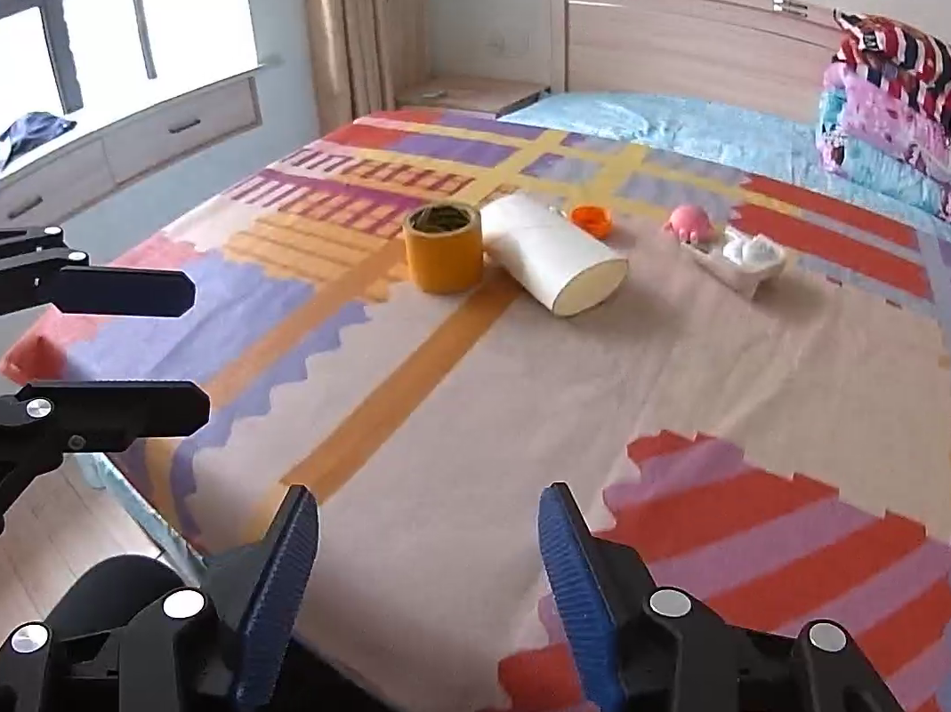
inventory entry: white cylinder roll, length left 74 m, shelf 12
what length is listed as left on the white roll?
74 m
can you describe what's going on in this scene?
a bed with a colorful patterned cover fills most of the view, with a few small items sitting on it. black gripper parts reach in from the bottom and left edges. there's a window with drawers under it on the left and a wooden headboard at the back.
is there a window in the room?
yes, there's a bright window at the upper left.
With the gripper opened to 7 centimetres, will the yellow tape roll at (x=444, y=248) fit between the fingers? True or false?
True.
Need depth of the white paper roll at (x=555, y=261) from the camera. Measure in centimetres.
29.7 centimetres.
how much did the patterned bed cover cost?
i can't tell its price from the photo.
